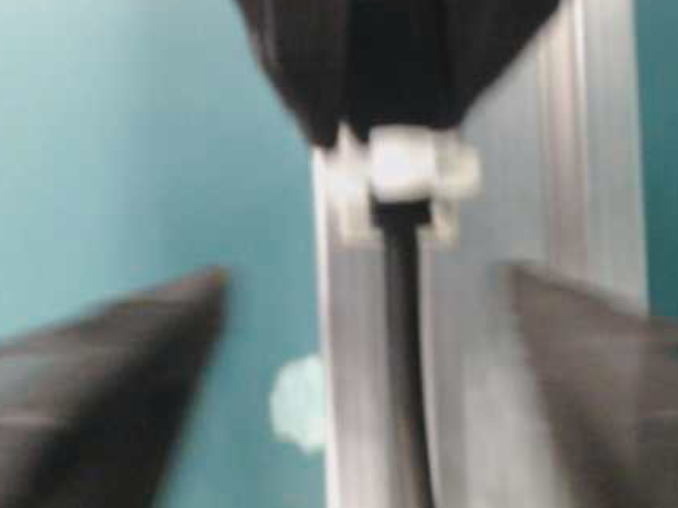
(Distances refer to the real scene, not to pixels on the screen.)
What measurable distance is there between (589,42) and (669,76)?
36 millimetres

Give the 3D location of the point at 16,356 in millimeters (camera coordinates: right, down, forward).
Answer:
(-32, 10, 103)

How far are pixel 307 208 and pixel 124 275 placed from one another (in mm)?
39

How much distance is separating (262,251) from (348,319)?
1.20 inches

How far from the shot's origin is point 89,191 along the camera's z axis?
0.690 ft

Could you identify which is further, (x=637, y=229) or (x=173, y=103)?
(x=173, y=103)

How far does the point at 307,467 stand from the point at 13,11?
11.0 cm

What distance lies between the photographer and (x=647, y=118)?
0.707ft

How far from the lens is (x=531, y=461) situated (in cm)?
19.0

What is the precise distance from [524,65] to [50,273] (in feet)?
0.336

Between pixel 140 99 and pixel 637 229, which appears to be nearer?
pixel 637 229

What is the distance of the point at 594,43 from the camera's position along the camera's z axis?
18.9 cm

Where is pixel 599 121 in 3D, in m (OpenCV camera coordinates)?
(0.048, -0.024, 0.189)

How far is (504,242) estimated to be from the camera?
19.0cm

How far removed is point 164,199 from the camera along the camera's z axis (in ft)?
0.692

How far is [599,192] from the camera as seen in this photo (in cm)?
18.9

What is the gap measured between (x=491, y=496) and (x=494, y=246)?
0.046 meters

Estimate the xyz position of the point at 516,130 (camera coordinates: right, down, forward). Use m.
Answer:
(0.033, -0.023, 0.190)

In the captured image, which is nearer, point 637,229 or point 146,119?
point 637,229

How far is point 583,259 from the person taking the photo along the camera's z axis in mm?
189

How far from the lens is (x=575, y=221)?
0.621 feet
